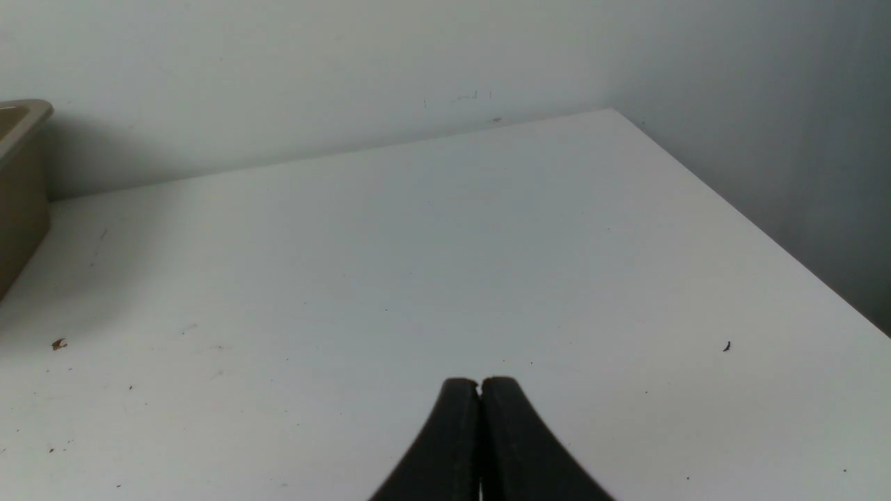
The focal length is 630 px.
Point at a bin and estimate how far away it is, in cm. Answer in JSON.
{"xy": [17, 188], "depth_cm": 43.6}
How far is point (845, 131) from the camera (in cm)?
66.9
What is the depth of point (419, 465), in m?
0.084
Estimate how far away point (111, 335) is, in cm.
38.4
